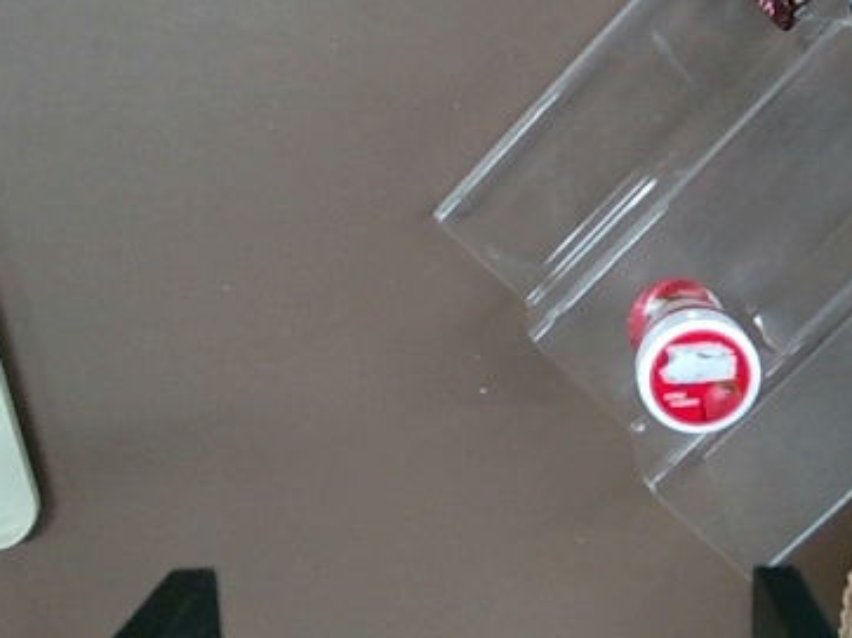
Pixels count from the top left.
Distance from the fingertips to the red-bodied bottle at pixel (697, 363): 25.8 cm.
